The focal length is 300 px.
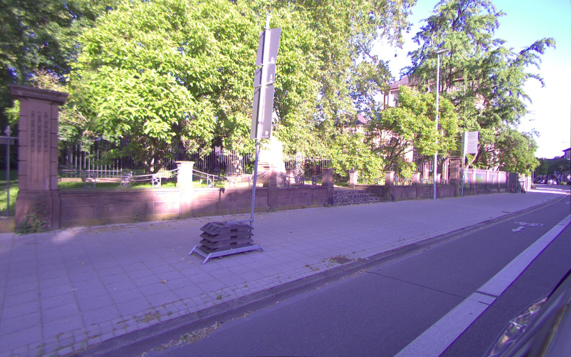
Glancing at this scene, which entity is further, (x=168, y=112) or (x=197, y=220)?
(x=197, y=220)

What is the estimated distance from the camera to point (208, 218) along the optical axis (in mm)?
7827

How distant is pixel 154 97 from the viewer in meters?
5.87

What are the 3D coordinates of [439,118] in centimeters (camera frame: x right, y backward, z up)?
(1063, -1985, 366)

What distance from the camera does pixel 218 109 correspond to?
11.2 metres

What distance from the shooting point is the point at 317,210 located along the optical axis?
10259 mm

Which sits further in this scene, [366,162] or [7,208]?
[366,162]

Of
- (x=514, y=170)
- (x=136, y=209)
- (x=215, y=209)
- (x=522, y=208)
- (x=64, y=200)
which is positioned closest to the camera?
(x=64, y=200)

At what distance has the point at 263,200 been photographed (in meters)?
9.63

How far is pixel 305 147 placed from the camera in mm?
32153

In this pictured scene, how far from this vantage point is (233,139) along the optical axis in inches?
328

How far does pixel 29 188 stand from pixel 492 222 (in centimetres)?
1264

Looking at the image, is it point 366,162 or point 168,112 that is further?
point 366,162

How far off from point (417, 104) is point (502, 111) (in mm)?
13527

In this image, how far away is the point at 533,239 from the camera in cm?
724

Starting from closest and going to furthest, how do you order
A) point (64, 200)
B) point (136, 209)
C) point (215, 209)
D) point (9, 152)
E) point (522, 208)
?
point (9, 152), point (64, 200), point (136, 209), point (215, 209), point (522, 208)

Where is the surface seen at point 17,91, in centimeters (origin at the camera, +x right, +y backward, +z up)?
(-495, -554, 151)

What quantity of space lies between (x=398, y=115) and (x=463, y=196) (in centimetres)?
726

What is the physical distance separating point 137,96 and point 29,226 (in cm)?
321

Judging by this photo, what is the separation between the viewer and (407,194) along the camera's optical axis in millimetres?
15968

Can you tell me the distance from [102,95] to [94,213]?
8.15 ft

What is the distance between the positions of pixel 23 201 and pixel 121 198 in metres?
1.73

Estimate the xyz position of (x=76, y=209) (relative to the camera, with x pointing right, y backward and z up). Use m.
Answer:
(-4.41, -6.33, -0.72)
